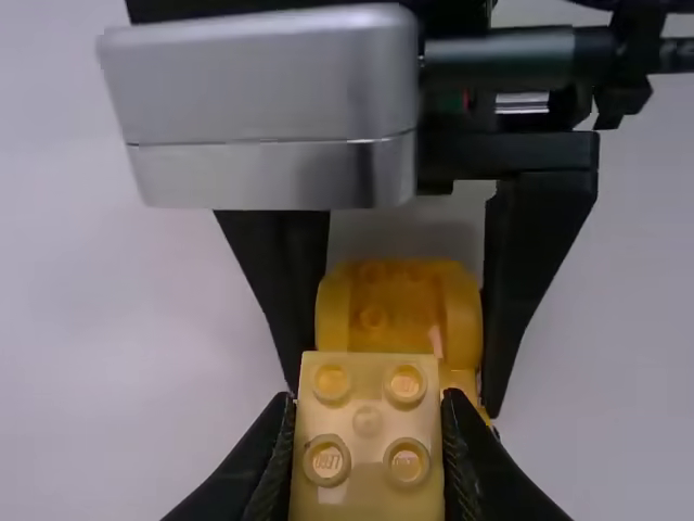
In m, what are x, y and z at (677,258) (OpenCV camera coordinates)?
(0.131, -0.002, 0.172)

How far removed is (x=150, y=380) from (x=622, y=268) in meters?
0.20

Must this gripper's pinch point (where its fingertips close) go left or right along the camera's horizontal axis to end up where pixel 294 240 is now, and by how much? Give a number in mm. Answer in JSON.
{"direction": "left", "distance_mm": 20}

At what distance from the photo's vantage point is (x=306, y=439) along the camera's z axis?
3.44 inches

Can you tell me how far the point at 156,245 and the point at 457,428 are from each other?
0.555 feet

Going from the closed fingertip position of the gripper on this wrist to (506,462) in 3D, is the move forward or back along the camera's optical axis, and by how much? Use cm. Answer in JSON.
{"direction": "back", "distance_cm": 2.9}

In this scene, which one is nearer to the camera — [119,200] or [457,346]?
[457,346]

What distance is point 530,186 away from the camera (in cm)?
10.3

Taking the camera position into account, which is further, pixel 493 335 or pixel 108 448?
pixel 108 448

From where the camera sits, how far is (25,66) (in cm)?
27.0

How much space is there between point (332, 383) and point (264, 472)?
0.098 feet

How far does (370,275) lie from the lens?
0.490ft

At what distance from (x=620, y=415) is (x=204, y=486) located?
146 mm

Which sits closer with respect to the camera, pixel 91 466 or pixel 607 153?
pixel 91 466

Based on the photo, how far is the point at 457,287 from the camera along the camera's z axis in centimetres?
14.1

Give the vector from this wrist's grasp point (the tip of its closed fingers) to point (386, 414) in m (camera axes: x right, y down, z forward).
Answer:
(0.006, -0.003, -0.006)

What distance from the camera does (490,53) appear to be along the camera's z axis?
81mm

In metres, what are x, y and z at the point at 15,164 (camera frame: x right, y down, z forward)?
(-0.188, -0.055, 0.231)

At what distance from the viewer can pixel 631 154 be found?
19.6 cm

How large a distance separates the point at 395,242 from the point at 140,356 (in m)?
0.12

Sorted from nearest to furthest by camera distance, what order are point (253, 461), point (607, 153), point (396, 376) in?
point (253, 461), point (396, 376), point (607, 153)

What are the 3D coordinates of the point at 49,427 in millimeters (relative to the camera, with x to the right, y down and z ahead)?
(-120, 64, 164)

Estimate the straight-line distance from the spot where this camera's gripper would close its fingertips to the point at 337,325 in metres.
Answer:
0.05

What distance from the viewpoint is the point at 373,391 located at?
91 millimetres

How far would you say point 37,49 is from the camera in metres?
0.28

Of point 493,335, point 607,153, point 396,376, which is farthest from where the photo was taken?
point 607,153

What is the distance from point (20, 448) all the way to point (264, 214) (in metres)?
0.14
